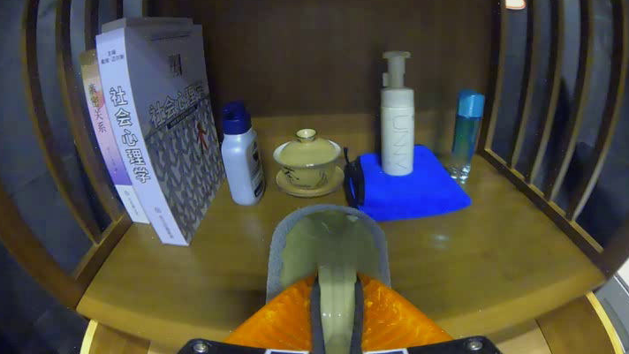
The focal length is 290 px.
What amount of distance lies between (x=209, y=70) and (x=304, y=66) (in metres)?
0.141

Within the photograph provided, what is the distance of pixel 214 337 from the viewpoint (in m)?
0.188

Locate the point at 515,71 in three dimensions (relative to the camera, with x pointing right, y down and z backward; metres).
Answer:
(0.294, -0.172, -0.322)

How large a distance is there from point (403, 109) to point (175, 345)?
14.61 inches

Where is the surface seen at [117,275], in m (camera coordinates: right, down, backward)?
(-0.210, 0.125, -0.237)

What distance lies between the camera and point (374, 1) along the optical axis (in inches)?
12.71

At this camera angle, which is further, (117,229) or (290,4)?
(290,4)

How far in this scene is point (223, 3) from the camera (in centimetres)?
32.1

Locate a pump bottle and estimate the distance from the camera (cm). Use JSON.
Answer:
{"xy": [397, 120], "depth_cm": 33.8}

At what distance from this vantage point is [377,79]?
390mm

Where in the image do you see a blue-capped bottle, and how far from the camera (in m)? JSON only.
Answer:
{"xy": [466, 133], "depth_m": 0.334}

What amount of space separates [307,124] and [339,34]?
16.0 centimetres

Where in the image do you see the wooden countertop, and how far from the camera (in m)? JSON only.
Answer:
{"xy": [496, 266], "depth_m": 0.228}

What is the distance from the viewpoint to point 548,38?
22.1 centimetres

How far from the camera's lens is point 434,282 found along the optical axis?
228mm

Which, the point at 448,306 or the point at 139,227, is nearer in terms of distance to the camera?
the point at 448,306

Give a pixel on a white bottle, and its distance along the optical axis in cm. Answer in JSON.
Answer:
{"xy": [241, 155], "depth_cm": 31.1}

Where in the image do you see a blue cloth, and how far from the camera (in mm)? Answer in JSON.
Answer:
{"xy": [421, 195], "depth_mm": 316}

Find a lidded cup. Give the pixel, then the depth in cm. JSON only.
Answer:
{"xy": [307, 162], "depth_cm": 33.0}

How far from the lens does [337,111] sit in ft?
1.371

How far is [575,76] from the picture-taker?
0.650 feet

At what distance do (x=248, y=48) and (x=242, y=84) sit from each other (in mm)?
62

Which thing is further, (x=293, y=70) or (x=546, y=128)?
(x=293, y=70)
